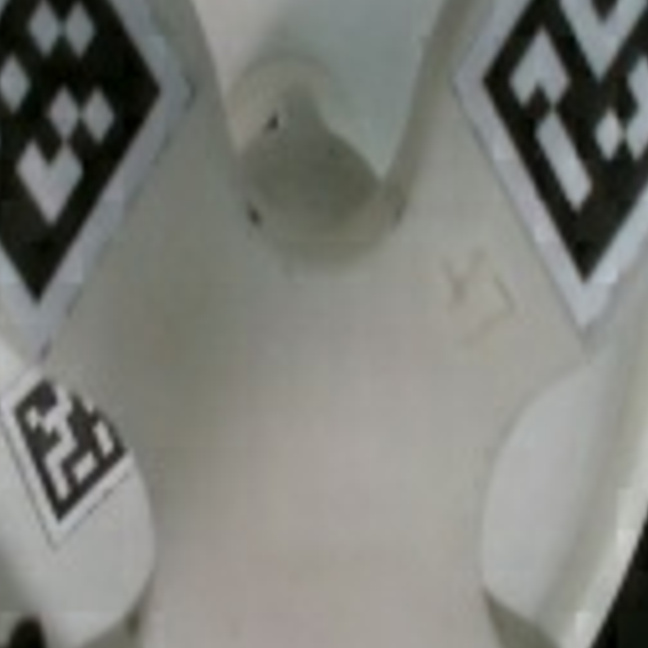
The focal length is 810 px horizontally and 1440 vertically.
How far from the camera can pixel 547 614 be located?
22.4 cm

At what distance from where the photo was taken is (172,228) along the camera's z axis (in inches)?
3.64

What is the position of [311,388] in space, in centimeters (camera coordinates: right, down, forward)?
(-0.2, 0.4, 9.7)

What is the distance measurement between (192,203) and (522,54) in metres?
0.039

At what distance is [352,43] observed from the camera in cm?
19.7

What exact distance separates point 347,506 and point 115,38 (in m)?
0.041

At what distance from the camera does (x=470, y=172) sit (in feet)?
0.309

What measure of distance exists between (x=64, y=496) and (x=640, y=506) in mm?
148

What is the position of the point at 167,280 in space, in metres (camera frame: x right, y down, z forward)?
(-0.018, -0.003, 0.093)

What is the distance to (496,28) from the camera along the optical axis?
0.301 ft

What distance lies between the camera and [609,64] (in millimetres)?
93

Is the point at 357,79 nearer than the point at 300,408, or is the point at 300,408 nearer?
the point at 300,408

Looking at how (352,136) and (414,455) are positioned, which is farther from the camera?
(352,136)

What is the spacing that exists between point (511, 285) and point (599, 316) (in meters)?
0.011

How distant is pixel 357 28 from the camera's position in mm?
196

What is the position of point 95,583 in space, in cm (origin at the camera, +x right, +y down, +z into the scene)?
(-5.9, 3.8, 21.3)

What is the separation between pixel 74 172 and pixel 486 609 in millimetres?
59

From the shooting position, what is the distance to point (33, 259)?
0.303 feet

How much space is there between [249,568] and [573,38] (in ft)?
0.172

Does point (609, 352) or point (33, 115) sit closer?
point (33, 115)

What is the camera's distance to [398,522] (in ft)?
0.331
